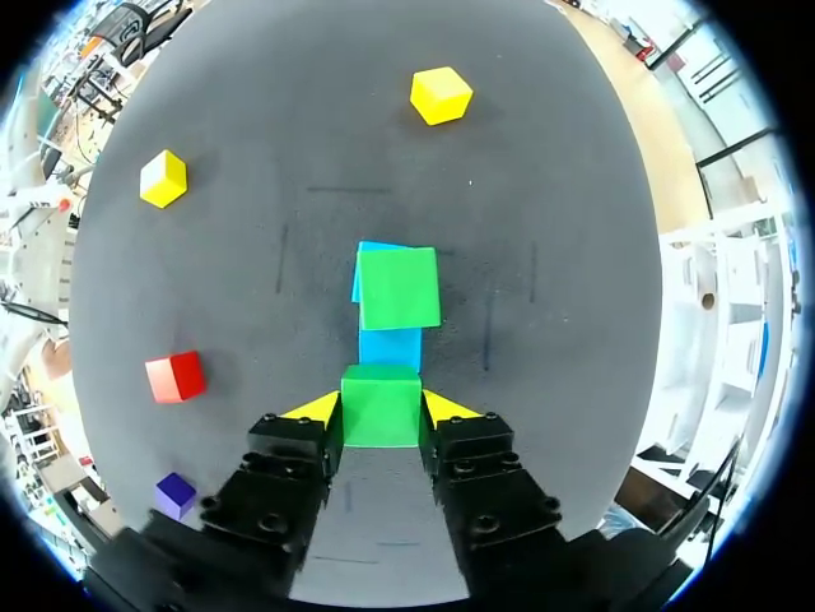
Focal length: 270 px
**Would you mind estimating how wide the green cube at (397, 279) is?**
about 2.8 cm

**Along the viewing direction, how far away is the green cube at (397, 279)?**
about 9.8 cm

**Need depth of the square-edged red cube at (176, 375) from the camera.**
about 12.3 cm

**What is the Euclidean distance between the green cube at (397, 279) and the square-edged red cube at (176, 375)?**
about 14.9 cm

